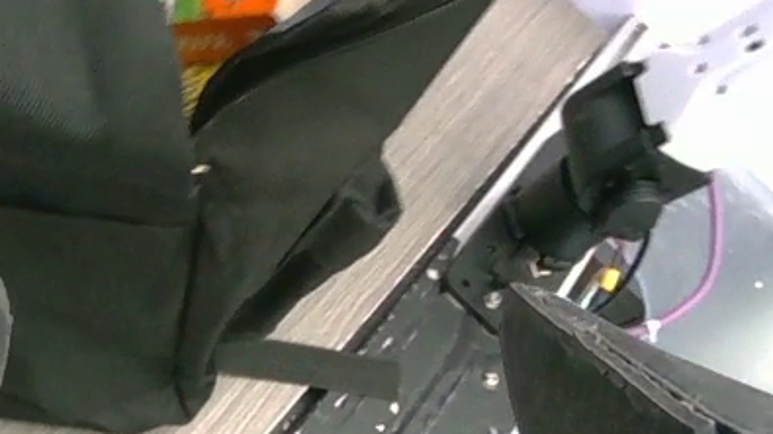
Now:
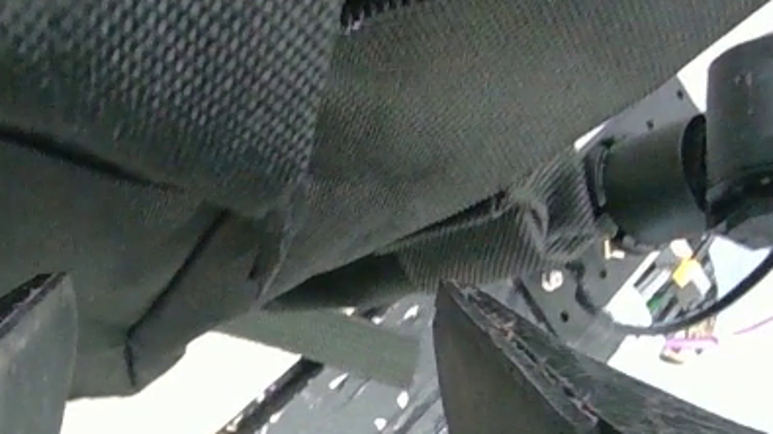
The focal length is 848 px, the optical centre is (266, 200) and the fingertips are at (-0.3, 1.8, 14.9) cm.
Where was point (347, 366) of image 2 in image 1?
[345, 389]
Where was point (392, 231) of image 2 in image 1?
[288, 225]
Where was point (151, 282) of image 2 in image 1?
[177, 300]
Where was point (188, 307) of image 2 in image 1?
[201, 311]
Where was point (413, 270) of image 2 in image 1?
[317, 254]
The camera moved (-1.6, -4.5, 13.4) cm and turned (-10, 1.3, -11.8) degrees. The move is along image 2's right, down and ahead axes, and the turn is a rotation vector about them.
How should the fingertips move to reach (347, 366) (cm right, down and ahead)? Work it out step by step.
Same point in image 1: (345, 389)
Lens distortion: small
With the camera's turn undone = (345, 389) rotated by (10, -1.3, 11.8) degrees = (300, 249)
Parallax in y = 249 - 366 = -117 px
Pixels from centre = 249 - 200 = 49 px
Depth = (focal length · move down - pixels from centre · move ahead) / parallax = (848 · (-4.5) - 49 · 13.4) / (-117) = (-3816 - 656.6) / (-117) = -4472.6 / (-117) = 38.2 cm
Right of the camera = (x - centre x) · depth / focal length = (347 - 266) · 38.2 / 848 = 3.6 cm
Down from the camera = (y - centre y) · depth / focal length = (366 - 200) · 38.2 / 848 = 7.5 cm
Offset = (right, down, depth) - fingertips = (3.6, 7.5, 38.2) - (-0.3, 1.8, 14.9) = (3.9, 5.7, 23.3) cm
Between the fingers? no
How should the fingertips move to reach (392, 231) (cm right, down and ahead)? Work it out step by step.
Same point in image 1: (288, 225)
Lens distortion: small
With the camera's turn undone = (288, 225) rotated by (10, -1.3, 11.8) degrees = (279, 79)
Parallax in y = 79 - 231 = -152 px
Pixels from centre = 79 - 200 = -121 px
Depth = (focal length · move down - pixels from centre · move ahead) / parallax = (848 · (-4.5) - (-121) · 13.4) / (-152) = (-3816 - (-1621.4)) / (-152) = -2194.6 / (-152) = 14.4 cm
Right of the camera = (x - centre x) · depth / focal length = (392 - 266) · 14.4 / 848 = 2.1 cm
Down from the camera = (y - centre y) · depth / focal length = (231 - 200) · 14.4 / 848 = 0.5 cm
Offset = (right, down, depth) - fingertips = (2.1, 0.5, 14.4) - (-0.3, 1.8, 14.9) = (2.4, -1.3, -0.5) cm
Between the fingers? maybe
